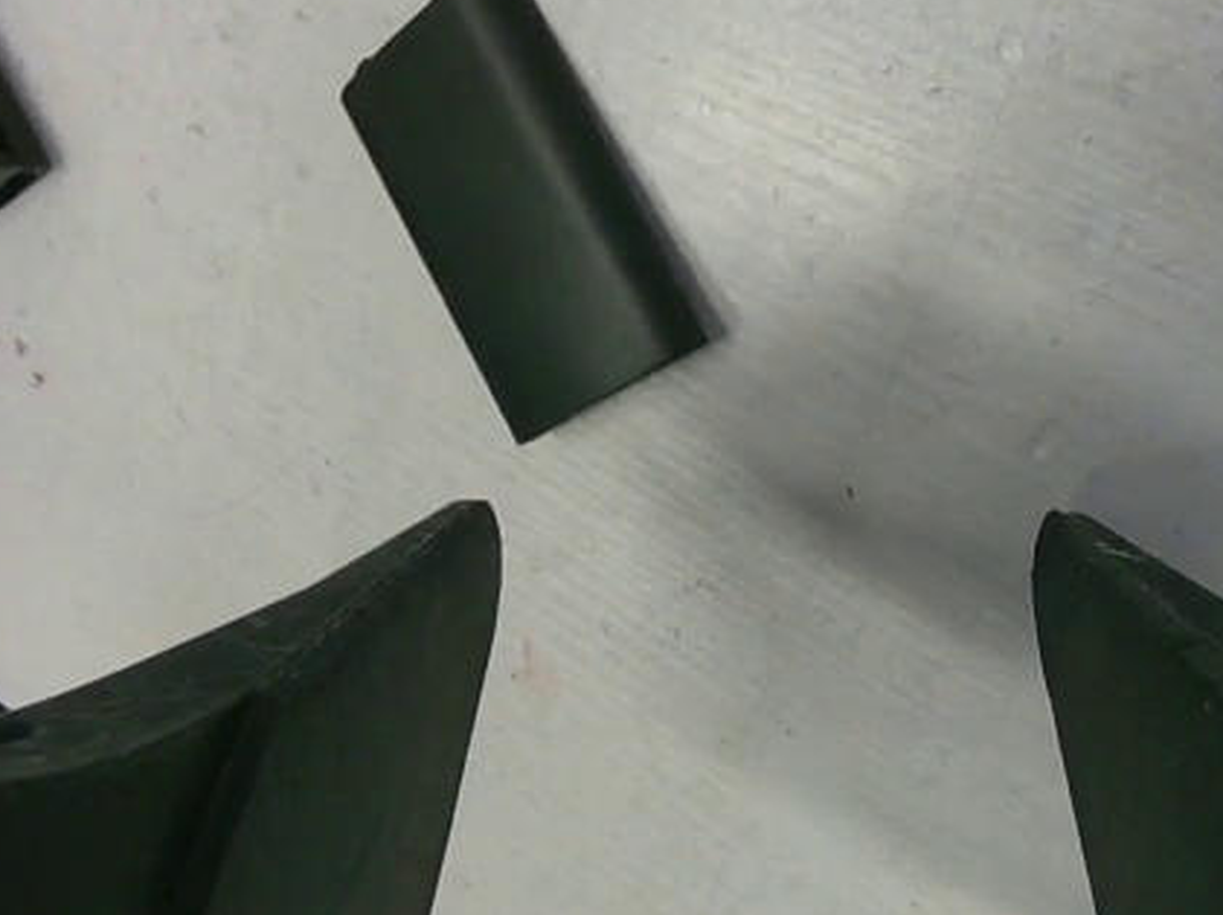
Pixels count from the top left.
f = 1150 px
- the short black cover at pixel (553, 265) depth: 164 mm
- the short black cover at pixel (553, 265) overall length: 61 mm
